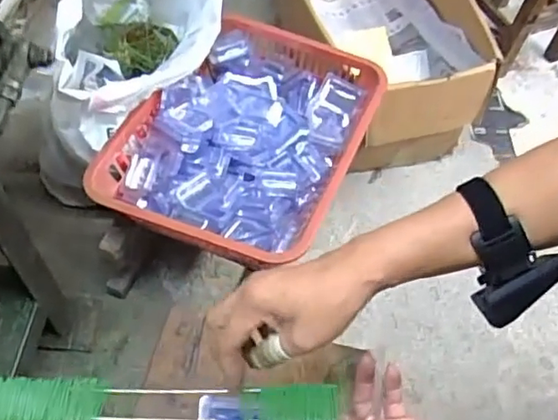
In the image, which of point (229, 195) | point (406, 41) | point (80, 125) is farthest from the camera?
point (406, 41)

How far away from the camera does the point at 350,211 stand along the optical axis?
1.451 metres

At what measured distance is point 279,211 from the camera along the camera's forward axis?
1.011 m

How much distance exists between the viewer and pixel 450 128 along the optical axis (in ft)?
4.438

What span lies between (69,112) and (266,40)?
0.433 meters

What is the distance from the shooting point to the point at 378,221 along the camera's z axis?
1.502 m

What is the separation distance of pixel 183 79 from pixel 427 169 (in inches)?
30.56

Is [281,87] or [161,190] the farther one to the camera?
[281,87]

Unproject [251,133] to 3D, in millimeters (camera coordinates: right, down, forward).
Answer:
(-53, -146, 1078)

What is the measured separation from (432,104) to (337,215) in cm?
35.2

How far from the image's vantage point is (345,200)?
1.447m

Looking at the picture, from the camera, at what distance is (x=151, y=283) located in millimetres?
1236

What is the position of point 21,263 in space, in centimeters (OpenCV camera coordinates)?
(-40.0, 8.4, 87.7)

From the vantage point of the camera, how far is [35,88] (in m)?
0.975

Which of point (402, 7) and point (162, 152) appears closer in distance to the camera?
point (162, 152)

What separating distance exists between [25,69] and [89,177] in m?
0.232

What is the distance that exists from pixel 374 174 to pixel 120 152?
719 millimetres

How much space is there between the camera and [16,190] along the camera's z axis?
54.12 inches

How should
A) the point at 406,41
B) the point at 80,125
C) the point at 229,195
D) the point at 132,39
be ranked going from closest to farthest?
the point at 80,125, the point at 229,195, the point at 132,39, the point at 406,41

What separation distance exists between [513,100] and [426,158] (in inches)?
17.74

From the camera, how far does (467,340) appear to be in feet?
3.895

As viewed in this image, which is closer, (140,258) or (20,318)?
(20,318)

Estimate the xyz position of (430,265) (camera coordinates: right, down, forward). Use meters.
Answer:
(0.109, 0.040, 0.407)
